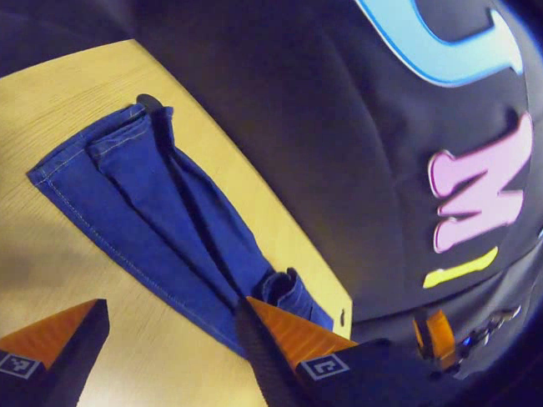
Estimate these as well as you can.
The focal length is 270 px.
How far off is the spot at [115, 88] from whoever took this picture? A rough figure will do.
12 inches
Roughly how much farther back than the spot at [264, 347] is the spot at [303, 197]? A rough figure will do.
19 inches
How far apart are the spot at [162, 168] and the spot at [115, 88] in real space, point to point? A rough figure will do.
6 inches
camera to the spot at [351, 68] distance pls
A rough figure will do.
13 inches
